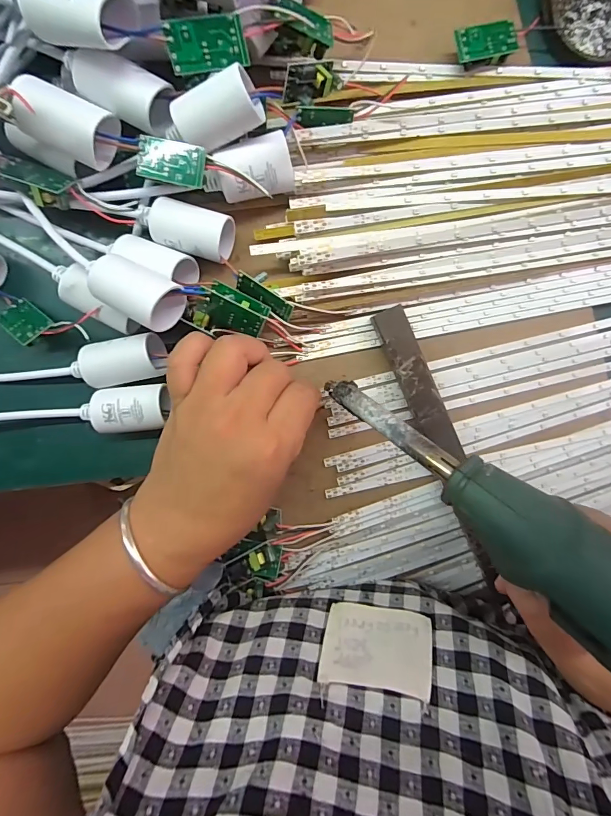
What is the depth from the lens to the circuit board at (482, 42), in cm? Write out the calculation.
Edge pixels: (455, 49), (518, 38)
Physical span parallel to the image plane ≈ 4.1 cm
Span in the image = sqrt((518 - 455)^2 + (49 - 38)^2) = 64 px
Focal length ≈ 390 px
Depth = focal length * physical span / span in the image = 390 * 4.1 / 64 = 25.0 cm
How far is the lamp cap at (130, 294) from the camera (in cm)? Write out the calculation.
Edge pixels: (89, 265), (181, 317)
Physical span parallel to the image plane ≈ 6.0 cm
Span in the image = sqrt((181 - 89)^2 + (317 - 265)^2) = 106 px
Depth = focal length * physical span / span in the image = 390 * 6.0 / 106 = 22.1 cm
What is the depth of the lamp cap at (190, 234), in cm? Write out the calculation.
Edge pixels: (145, 216), (234, 243)
Physical span parallel to the image plane ≈ 5.7 cm
Span in the image = sqrt((234 - 145)^2 + (243 - 216)^2) = 93 px
Depth = focal length * physical span / span in the image = 390 * 5.7 / 93 = 23.9 cm
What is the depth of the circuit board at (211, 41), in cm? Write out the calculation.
Edge pixels: (167, 51), (243, 36)
Physical span parallel to the image plane ≈ 3.9 cm
Span in the image = sqrt((243 - 167)^2 + (51 - 36)^2) = 77 px
Depth = focal length * physical span / span in the image = 390 * 3.9 / 77 = 19.8 cm
